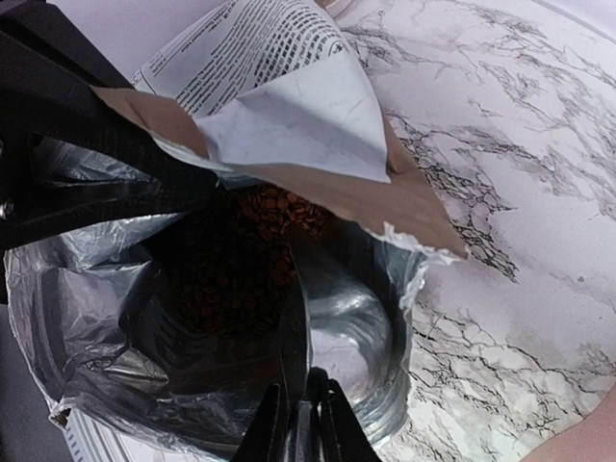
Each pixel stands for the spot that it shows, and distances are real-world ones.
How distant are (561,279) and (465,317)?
8.2 centimetres

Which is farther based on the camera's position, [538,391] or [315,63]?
[538,391]

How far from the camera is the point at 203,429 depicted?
0.122 m

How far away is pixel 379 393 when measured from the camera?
102mm

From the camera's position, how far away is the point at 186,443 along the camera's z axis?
0.361 ft

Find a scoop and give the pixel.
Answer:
(294, 347)

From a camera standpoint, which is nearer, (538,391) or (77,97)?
(77,97)

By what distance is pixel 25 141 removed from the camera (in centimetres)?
6.6

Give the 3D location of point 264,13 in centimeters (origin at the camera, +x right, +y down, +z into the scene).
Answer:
(-1.8, -11.1, 14.7)

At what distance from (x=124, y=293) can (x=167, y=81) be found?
0.407 ft

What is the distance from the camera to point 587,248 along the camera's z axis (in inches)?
7.34

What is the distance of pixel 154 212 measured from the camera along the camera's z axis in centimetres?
9.2

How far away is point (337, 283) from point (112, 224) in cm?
7.9

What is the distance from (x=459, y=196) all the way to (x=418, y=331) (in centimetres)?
10.9

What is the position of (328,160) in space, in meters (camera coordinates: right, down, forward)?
(0.009, -0.021, 0.100)

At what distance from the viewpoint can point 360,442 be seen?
0.062m

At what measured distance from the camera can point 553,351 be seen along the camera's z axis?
0.574 ft

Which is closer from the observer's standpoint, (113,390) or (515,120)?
(113,390)
